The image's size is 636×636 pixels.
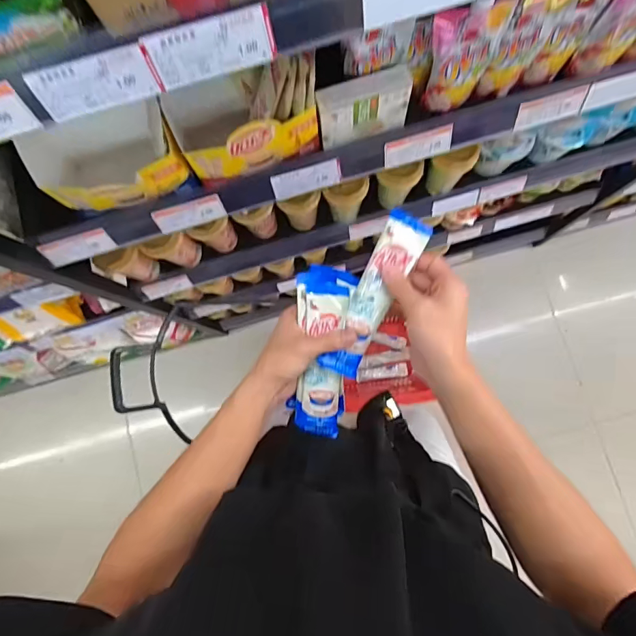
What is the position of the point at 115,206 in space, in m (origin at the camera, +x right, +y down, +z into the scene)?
(-0.258, -0.142, 0.515)

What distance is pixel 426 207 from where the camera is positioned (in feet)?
2.669

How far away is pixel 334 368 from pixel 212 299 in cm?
73.7

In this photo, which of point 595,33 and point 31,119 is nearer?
point 31,119

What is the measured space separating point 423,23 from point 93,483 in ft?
7.973

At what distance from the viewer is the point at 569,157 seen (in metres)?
0.776

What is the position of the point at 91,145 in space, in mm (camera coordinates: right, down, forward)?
(-320, -245, 572)

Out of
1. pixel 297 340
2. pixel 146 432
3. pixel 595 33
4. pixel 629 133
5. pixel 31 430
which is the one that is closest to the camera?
pixel 297 340

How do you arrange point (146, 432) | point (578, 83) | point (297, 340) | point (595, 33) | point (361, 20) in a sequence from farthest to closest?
1. point (146, 432)
2. point (578, 83)
3. point (595, 33)
4. point (297, 340)
5. point (361, 20)

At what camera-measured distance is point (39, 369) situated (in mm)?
1274

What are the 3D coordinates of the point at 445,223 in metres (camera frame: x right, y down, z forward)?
(0.320, -0.237, 1.015)

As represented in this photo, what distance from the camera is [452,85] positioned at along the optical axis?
49.3 centimetres

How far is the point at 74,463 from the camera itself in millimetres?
2072

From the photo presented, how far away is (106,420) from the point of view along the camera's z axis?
6.780ft

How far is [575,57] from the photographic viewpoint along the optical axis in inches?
20.16

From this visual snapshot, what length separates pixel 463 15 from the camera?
418 mm

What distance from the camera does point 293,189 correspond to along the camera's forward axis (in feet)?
1.864

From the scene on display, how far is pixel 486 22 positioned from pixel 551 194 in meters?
0.708

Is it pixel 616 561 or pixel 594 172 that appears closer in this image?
pixel 616 561

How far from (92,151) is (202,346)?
1.085m

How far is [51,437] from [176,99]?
2.071 meters

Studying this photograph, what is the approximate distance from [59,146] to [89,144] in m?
0.043
